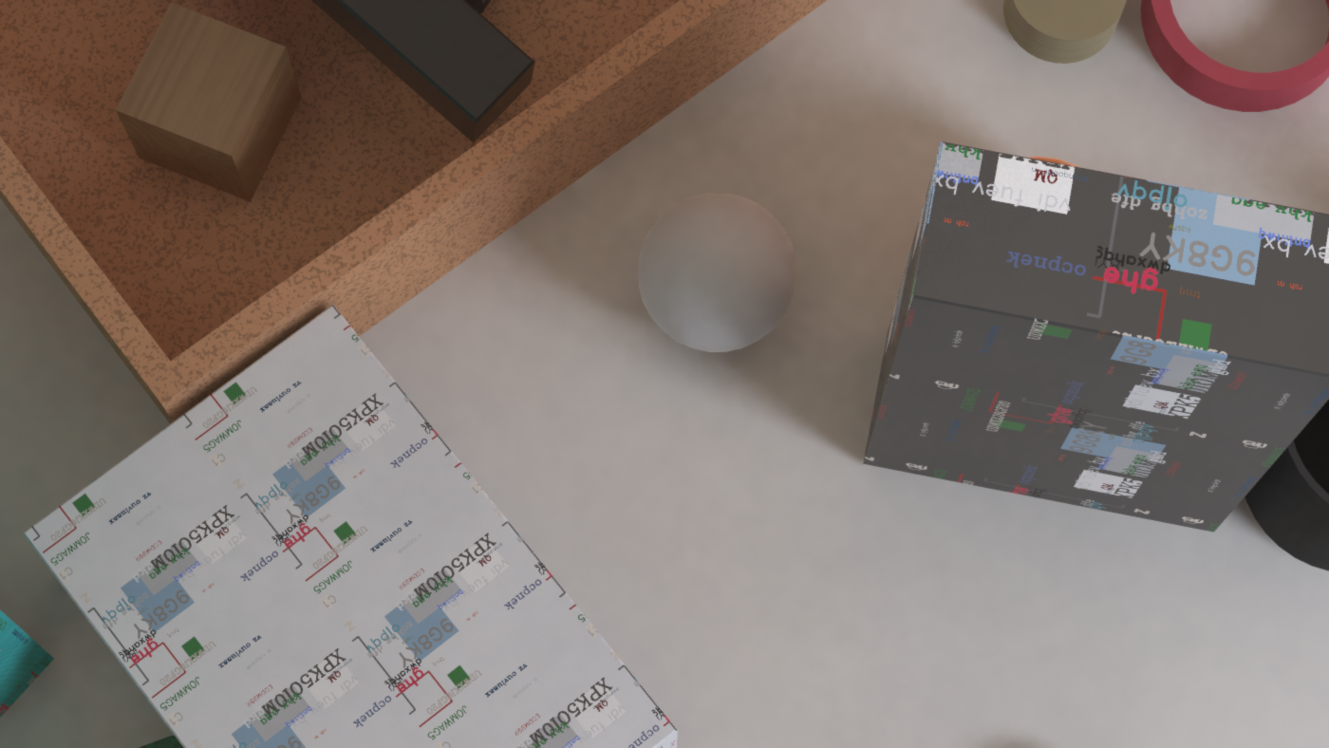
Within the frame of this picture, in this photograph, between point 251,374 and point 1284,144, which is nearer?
point 251,374

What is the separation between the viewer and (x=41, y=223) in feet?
3.473

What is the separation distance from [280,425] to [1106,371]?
1.081ft

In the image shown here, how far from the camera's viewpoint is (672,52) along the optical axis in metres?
1.095

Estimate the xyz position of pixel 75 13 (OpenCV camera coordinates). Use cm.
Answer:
(-26.2, -16.0, 116.5)

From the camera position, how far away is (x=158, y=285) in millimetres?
1127

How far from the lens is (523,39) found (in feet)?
3.814

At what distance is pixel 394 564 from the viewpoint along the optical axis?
102.6 cm

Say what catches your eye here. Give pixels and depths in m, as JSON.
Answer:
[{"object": "block", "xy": [210, 102], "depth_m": 1.095}]

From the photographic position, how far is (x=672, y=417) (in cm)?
111.4

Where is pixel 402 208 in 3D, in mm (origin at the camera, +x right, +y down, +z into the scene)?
(-106, -67, 1062)

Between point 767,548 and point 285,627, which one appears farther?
point 767,548

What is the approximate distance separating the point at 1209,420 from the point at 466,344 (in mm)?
329

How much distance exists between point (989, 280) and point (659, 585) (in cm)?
25.2

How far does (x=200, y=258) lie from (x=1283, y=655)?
1.601 feet

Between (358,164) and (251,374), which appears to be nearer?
(251,374)

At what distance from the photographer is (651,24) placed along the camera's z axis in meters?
1.086

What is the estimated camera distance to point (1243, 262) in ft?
2.969
